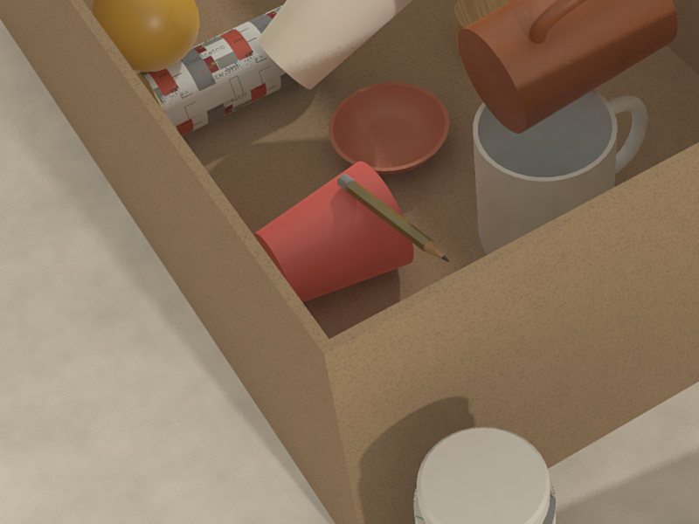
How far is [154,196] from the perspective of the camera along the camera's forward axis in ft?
3.114

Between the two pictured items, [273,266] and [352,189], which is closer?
[273,266]

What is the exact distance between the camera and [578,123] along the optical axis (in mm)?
1001

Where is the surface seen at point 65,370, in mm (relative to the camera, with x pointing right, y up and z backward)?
(-183, -70, -1002)

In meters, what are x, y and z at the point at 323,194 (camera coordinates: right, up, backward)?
(-0.016, 0.043, -0.980)

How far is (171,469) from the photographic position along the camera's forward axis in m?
0.948

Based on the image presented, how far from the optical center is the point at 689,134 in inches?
42.09

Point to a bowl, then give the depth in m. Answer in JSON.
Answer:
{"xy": [389, 127], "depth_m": 1.096}

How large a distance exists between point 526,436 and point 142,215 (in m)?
0.307

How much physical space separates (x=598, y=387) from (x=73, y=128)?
1.493ft

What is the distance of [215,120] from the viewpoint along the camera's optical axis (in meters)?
1.123

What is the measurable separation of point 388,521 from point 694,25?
0.433m

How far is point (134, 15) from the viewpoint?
40.66 inches

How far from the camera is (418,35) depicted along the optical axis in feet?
3.793

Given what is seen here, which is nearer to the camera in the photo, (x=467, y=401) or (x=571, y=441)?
(x=467, y=401)

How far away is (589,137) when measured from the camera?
1.003 m

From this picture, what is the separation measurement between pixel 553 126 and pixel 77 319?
1.106ft
